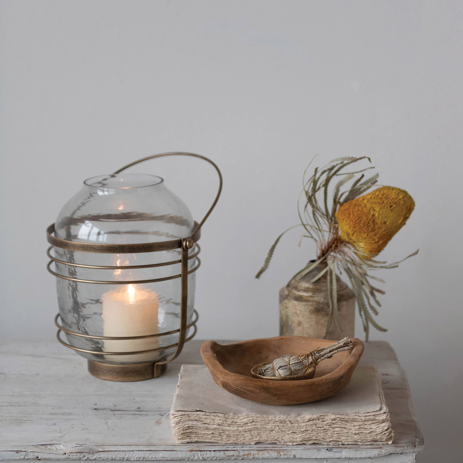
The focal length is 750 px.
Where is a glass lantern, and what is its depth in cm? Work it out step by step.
Position in the image: (126, 272)
Endpoints: (122, 380), (130, 163)
Size in the image = √((130 - 122)² + (380 - 163)²) = 217 px
True size ≈ 30.9 cm
Distance from the camera = focal length × true size / size in the image = 750 × 30.9 / 217 = 106.8 cm
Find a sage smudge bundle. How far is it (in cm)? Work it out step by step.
Position in the image: (303, 360)
Endpoints: (259, 374), (351, 344)
Size in the image = √((351 - 259)² + (374 - 344)²) = 97 px
True size ≈ 12.6 cm
Distance from the camera = focal length × true size / size in the image = 750 × 12.6 / 97 = 97.4 cm
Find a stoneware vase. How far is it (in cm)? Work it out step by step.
Position in the image: (315, 308)
Endpoints: (279, 303), (354, 313)
Size in the image = √((354 - 279)² + (313 - 303)²) = 76 px
True size ≈ 11.8 cm
Distance from the camera = focal length × true size / size in the image = 750 × 11.8 / 76 = 116.4 cm
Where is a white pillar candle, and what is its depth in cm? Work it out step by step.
Position in the image: (130, 322)
Endpoints: (130, 285), (130, 361)
Size in the image = 361 - 285 = 76 px
True size ≈ 10.8 cm
Distance from the camera = focal length × true size / size in the image = 750 × 10.8 / 76 = 106.6 cm
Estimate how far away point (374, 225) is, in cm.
107.3
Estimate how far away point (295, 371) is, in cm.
97.1
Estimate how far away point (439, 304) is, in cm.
148.9
